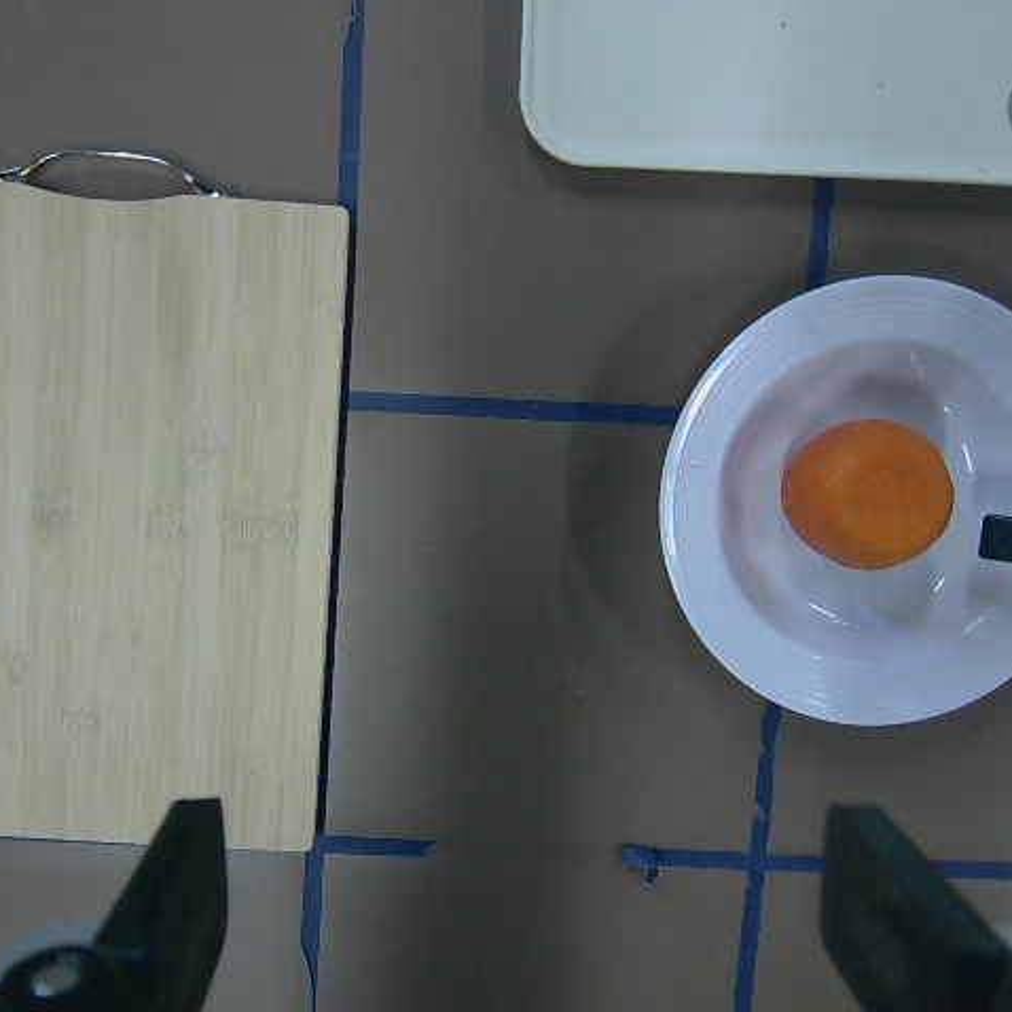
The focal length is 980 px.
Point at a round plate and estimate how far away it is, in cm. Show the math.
Pixel: (915, 640)
Edges: (878, 278), (878, 723)
Apparent span = 723 - 278 = 445 px
Real span ≈ 22.4 cm
Depth = focal length × real span / apparent span = 980 × 22.4 / 445 = 49.3 cm
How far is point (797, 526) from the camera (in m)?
0.49
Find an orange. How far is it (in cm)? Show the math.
Pixel: (869, 494)
Edges: (834, 427), (901, 561)
Apparent span = √((901 - 834)² + (561 - 427)²) = 150 px
Real span ≈ 7.1 cm
Depth = focal length × real span / apparent span = 980 × 7.1 / 150 = 46.4 cm
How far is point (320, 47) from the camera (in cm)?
48.7
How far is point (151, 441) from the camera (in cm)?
49.3
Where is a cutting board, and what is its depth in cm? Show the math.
Pixel: (96, 382)
Edges: (71, 836), (102, 202)
Apparent span = √((102 - 71)² + (836 - 202)²) = 635 px
Real span ≈ 32.6 cm
Depth = focal length × real span / apparent span = 980 × 32.6 / 635 = 50.3 cm
